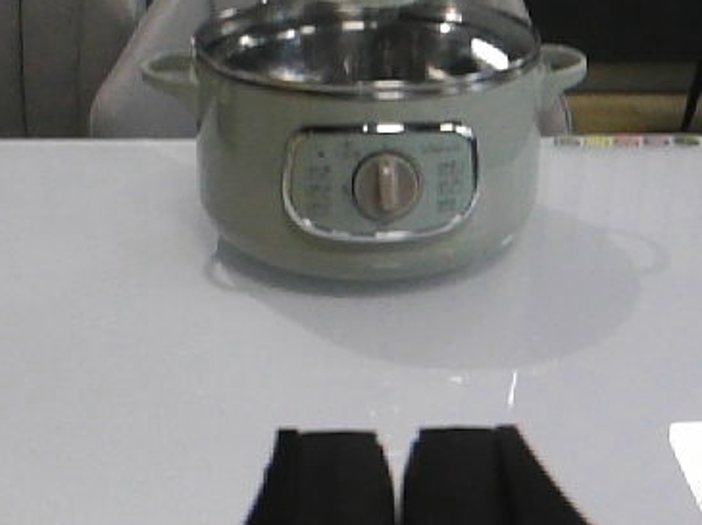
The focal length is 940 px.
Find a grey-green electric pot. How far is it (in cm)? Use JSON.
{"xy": [370, 135], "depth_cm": 55.8}
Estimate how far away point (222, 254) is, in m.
0.674
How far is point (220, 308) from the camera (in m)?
0.608
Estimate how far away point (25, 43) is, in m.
1.474
